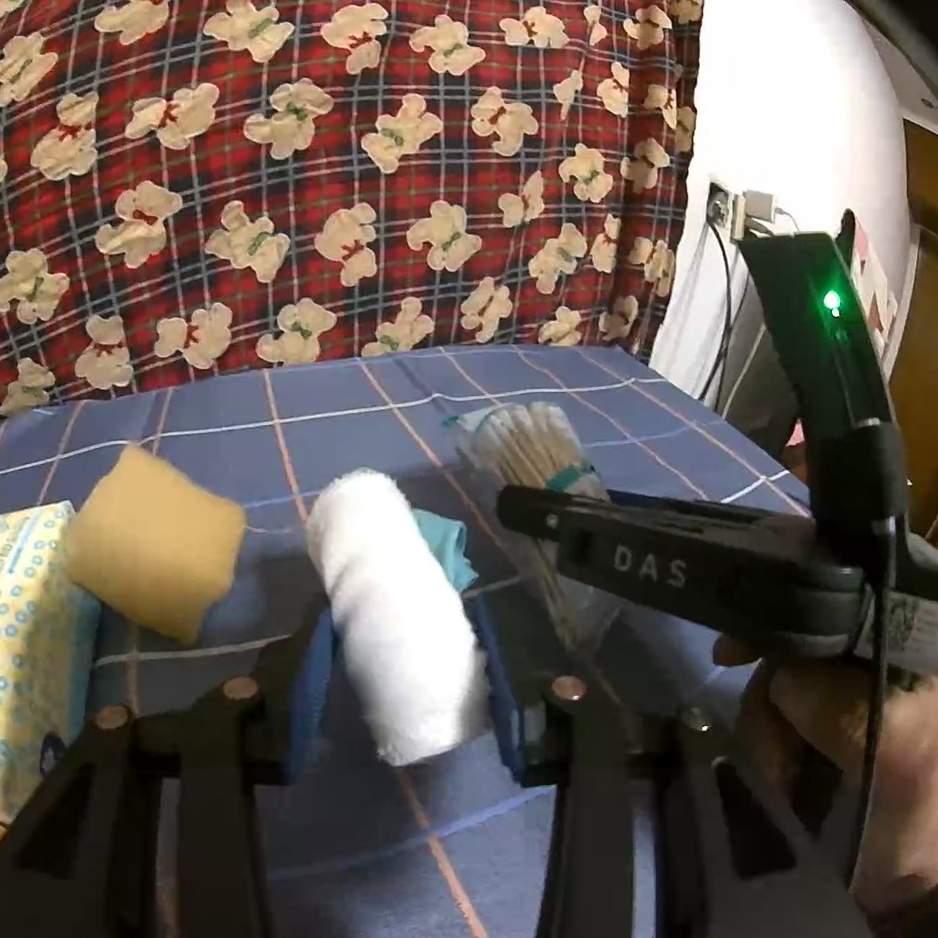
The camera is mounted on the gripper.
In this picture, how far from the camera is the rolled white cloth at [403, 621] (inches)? Roughly 3.8 inches.
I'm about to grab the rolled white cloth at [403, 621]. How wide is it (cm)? Probably around 3.1 centimeters.
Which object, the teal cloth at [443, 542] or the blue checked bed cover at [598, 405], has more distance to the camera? the blue checked bed cover
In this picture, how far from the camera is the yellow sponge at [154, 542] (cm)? Roughly 14.0 centimeters.
